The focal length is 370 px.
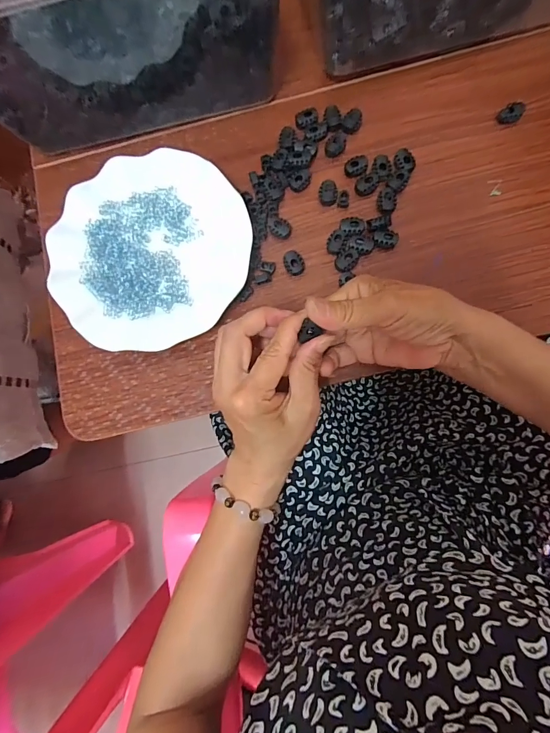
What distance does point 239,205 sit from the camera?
1.069 feet

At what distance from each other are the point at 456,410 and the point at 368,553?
0.205 m

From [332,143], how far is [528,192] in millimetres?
183

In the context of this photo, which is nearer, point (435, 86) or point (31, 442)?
point (435, 86)

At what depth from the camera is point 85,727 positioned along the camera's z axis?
41.8cm

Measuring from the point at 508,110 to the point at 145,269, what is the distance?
36.9 centimetres

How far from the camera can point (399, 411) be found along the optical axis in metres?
0.479

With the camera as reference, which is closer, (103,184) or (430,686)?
(430,686)

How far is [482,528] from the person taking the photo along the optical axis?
0.347 meters

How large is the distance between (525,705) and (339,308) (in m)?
0.225

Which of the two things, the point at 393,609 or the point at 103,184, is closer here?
the point at 393,609

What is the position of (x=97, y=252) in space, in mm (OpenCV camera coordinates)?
(-165, -107, 340)

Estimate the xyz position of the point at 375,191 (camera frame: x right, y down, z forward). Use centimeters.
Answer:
(9.5, -16.5, 33.7)

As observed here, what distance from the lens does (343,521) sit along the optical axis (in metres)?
0.388

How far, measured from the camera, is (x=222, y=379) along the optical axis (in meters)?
0.259

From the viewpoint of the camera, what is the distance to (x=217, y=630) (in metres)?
0.299

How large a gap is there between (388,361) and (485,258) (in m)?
0.141

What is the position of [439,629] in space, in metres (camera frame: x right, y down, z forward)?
(0.091, 0.144, 0.209)

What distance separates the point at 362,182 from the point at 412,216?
57 mm

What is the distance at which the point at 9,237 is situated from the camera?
0.514 meters

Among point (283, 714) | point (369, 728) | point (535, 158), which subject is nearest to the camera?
point (369, 728)

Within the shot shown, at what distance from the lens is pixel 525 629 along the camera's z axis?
192 mm

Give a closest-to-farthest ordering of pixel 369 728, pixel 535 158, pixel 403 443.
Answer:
pixel 369 728 < pixel 535 158 < pixel 403 443
